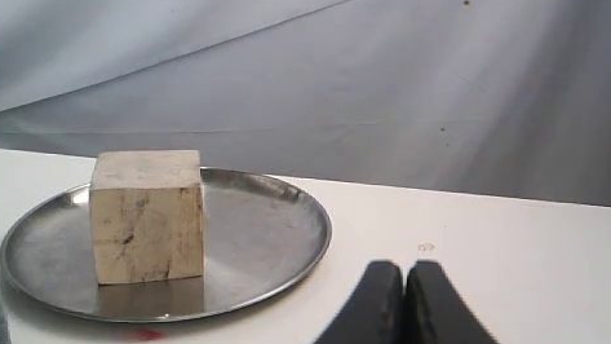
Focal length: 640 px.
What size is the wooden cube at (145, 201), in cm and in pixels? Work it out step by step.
True size ≈ 10.6 cm
Endpoints: (143, 151), (149, 280)
Size in the image = √((149 − 143)² + (280 − 151)²) = 129 px
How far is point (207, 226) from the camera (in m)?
0.587
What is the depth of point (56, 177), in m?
0.659
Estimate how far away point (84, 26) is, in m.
1.160
